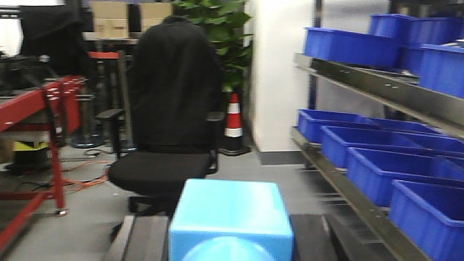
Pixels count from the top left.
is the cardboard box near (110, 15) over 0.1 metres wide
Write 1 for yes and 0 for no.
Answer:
1
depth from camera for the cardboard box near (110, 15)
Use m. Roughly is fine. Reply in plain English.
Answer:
The camera is 3.2 metres from the cardboard box near (110, 15).
